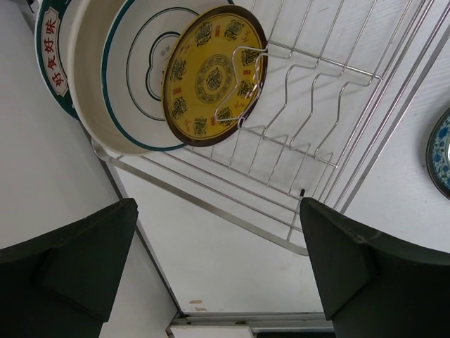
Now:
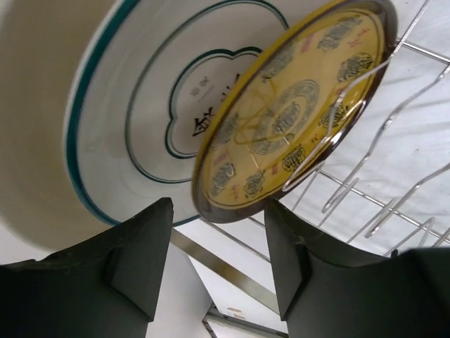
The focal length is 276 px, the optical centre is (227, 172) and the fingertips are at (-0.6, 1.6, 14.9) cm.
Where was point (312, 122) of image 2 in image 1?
[232, 90]
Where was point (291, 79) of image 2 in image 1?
[213, 51]
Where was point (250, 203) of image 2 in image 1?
[198, 139]
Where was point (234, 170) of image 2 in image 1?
[186, 106]
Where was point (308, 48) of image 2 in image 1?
[219, 34]
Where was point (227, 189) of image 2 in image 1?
[182, 119]
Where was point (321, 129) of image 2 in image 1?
[240, 98]
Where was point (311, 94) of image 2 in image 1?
[227, 66]
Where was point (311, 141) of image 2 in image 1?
[235, 106]
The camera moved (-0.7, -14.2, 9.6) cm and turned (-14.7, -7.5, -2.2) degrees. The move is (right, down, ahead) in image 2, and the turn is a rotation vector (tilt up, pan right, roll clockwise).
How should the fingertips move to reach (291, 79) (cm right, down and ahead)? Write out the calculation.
Match in image 1: (213, 51)
Lens distortion: small
Without the rotation = (213, 51) rotated by (14.7, 7.5, 2.2) degrees = (257, -47)
Disparity in y = -47 − 79 = -126 px
Pixels from centre = -47 − 172 = -219 px
Depth = (focal length × move down − pixels from centre × move ahead) ÷ disparity = (276 × (-14.2) − (-219) × 9.6) ÷ (-126) = (-3919.2 − (-2102.4)) ÷ (-126) = -1816.8 ÷ (-126) = 14.4 cm
Right of the camera = (x − centre x) × depth ÷ focal length = (291 − 227) × 14.4 ÷ 276 = 3.3 cm
Down from the camera = (y − centre y) × depth ÷ focal length = (79 − 172) × 14.4 ÷ 276 = -4.9 cm
From the fingertips = (right, down, depth) − fingertips = (3.3, -4.9, 14.4) − (-0.6, 1.6, 14.9) = (3.9, -6.5, -0.5) cm
Would the fingertips close on that exact spot? no
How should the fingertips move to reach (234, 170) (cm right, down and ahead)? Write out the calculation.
Match in image 1: (186, 106)
Lens distortion: small
Without the rotation = (186, 106) rotated by (14.7, 7.5, 2.2) degrees = (225, 24)
Disparity in y = 24 − 170 = -146 px
Pixels from centre = 24 − 172 = -148 px
Depth = (focal length × move down − pixels from centre × move ahead) ÷ disparity = (276 × (-14.2) − (-148) × 9.6) ÷ (-146) = (-3919.2 − (-1420.8)) ÷ (-146) = -2498.4 ÷ (-146) = 17.1 cm
Right of the camera = (x − centre x) × depth ÷ focal length = (234 − 227) × 17.1 ÷ 276 = 0.4 cm
Down from the camera = (y − centre y) × depth ÷ focal length = (170 − 172) × 17.1 ÷ 276 = -0.1 cm
From the fingertips = (right, down, depth) − fingertips = (0.4, -0.1, 17.1) − (-0.6, 1.6, 14.9) = (1.0, -1.7, 2.2) cm
Would the fingertips close on that exact spot? no
